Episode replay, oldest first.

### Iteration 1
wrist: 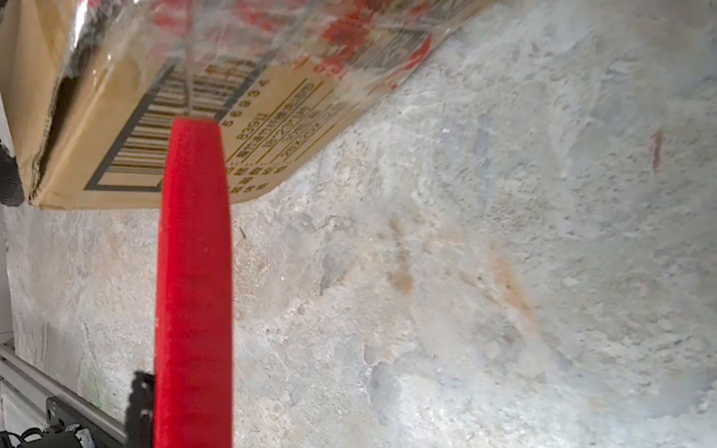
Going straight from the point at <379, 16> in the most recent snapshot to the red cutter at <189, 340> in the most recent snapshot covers 0.13 metres.

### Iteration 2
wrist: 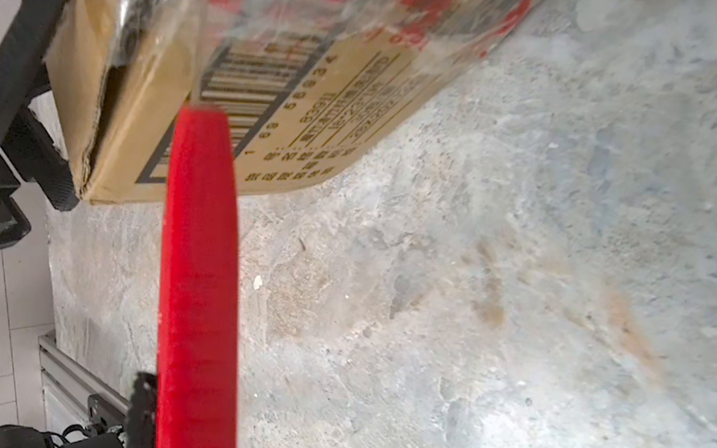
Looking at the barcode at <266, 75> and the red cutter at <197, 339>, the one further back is the barcode.
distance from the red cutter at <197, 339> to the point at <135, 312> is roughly 0.40 metres
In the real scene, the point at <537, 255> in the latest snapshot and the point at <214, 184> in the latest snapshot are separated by 0.15 metres, point to point.
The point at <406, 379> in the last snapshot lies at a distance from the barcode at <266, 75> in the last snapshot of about 0.14 metres.
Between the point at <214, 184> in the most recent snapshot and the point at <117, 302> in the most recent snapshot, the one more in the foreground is the point at <214, 184> in the most recent snapshot.
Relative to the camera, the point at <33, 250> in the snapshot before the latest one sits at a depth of 0.52 metres.
